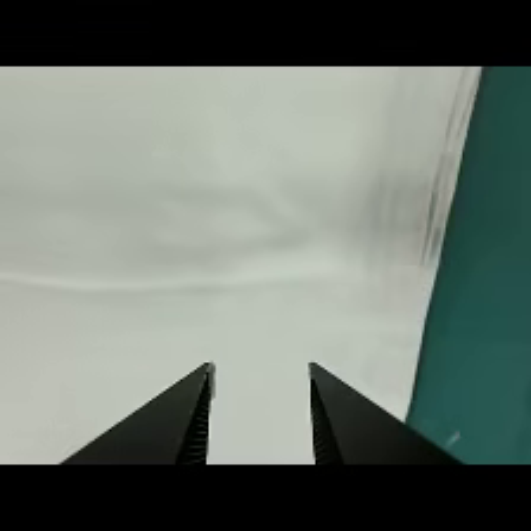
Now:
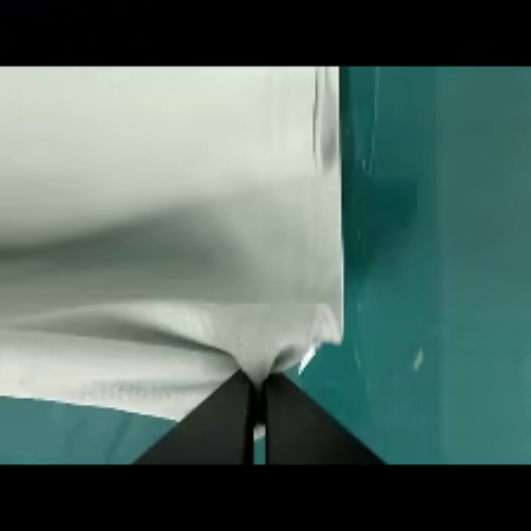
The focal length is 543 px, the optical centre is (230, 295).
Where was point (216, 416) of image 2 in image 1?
on the gripper
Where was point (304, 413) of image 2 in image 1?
on the gripper
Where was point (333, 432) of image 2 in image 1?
on the gripper
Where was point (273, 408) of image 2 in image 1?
on the gripper
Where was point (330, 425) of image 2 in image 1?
on the gripper
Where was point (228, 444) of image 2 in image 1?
on the gripper
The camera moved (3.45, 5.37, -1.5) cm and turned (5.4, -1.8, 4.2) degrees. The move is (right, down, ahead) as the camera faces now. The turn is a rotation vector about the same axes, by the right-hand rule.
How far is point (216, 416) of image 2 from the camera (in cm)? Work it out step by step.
Match in image 1: it moves with the camera, so can't triangulate
Depth ≈ 12.8 cm
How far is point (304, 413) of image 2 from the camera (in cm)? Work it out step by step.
Match in image 1: it moves with the camera, so can't triangulate
Depth ≈ 12.9 cm
